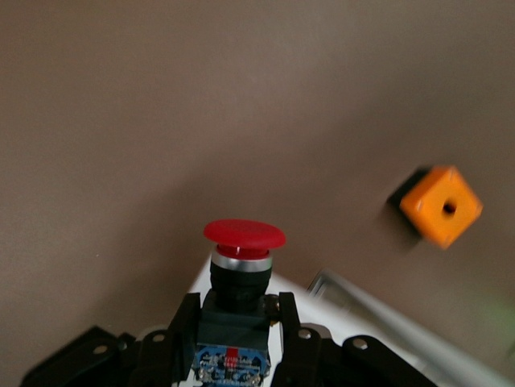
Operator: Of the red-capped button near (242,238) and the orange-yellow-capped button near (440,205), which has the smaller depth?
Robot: Depth-wise, of the red-capped button near (242,238) and the orange-yellow-capped button near (440,205), the nearer is the red-capped button.
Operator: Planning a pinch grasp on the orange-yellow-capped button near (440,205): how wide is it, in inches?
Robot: Edge to edge, the orange-yellow-capped button near (440,205) spans 3.3 in.
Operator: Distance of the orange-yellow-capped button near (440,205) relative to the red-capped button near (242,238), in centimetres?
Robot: The distance from the red-capped button near (242,238) to the orange-yellow-capped button near (440,205) is 35.5 cm.
